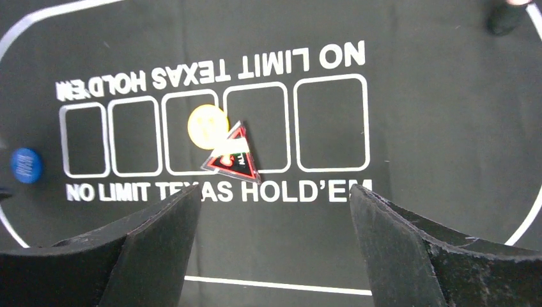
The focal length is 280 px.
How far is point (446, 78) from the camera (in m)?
0.251
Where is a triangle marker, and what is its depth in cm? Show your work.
Position in the image: (230, 161)
Opposite edges: (230, 176), (244, 126)
Apparent size = sqrt((244 - 230)^2 + (176 - 126)^2) = 52 px
Actual size ≈ 5.6 cm
Depth = focal length * actual size / apparent size = 280 * 5.6 / 52 = 30.2 cm
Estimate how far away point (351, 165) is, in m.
0.277
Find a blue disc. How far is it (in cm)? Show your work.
Position in the image: (27, 166)
Opposite edges: (26, 148), (26, 183)
Apparent size = 183 - 148 = 35 px
Actual size ≈ 4.8 cm
Depth = focal length * actual size / apparent size = 280 * 4.8 / 35 = 38.4 cm
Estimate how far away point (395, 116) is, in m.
0.264
